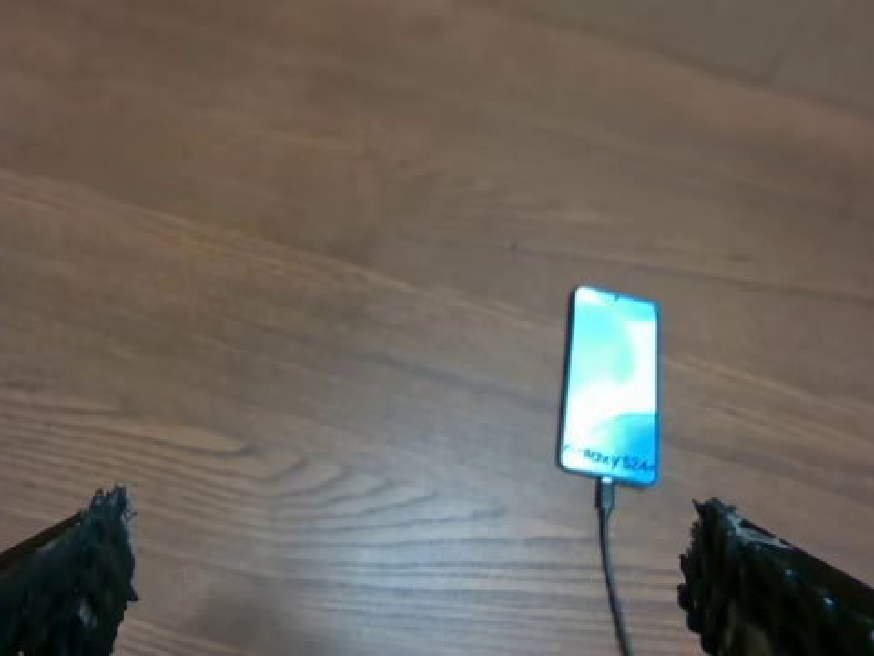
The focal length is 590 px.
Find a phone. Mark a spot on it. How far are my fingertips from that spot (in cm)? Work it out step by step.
Where the fingertips would meet: pixel (410, 538), depth ≈ 9.5 cm
Phone: pixel (607, 449), depth ≈ 44.3 cm
Forward = object depth - fingertip depth = 44.3 - 9.5 = 34.8 cm
Right of the fingertips ≈ 14.4 cm
Down from the fingertips ≈ 5.6 cm
Distance = √(forward² + right² + down²) = √(34.8² + 14.4² + 5.6²) = 38.1 cm
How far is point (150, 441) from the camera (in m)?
0.404
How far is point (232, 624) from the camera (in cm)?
36.6
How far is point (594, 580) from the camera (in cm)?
40.9
